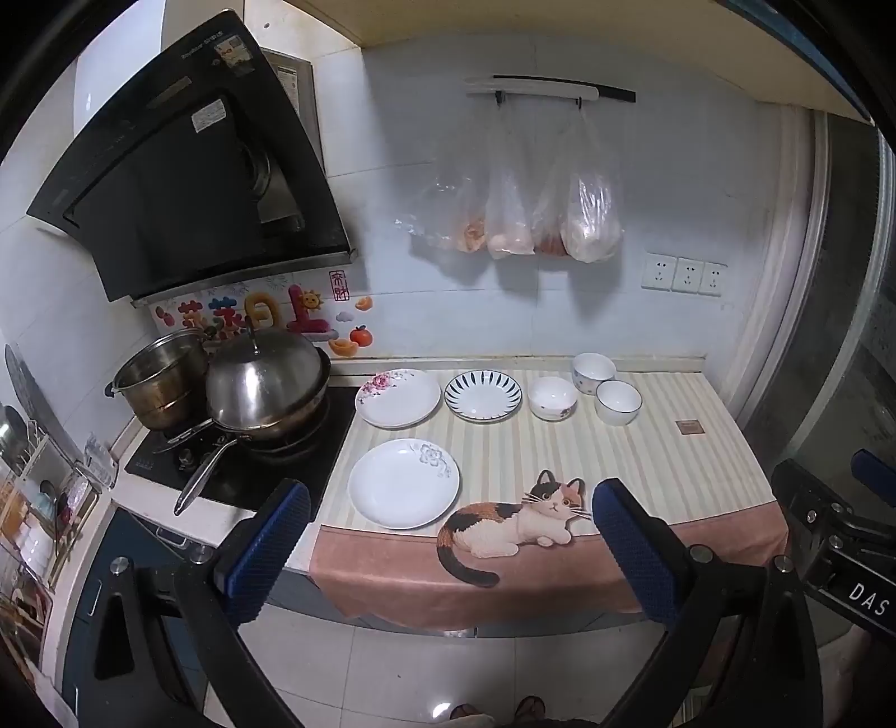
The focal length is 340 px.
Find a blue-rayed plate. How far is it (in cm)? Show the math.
Position in the image: (483, 395)
Opposite edges: (444, 396), (521, 396)
Size in pixels = 521 − 444 = 77 px
Physical size ≈ 18.2 cm
Depth = focal length × physical size / size in pixels = 340 × 18.2 / 77 = 80.4 cm
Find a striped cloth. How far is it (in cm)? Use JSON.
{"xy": [682, 479], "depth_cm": 56.8}
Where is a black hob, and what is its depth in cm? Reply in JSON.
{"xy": [244, 479], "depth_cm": 63.4}
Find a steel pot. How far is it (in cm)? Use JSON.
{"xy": [163, 380], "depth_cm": 60.2}
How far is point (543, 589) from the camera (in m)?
0.453
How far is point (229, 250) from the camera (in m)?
0.486
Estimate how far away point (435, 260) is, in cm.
71.8
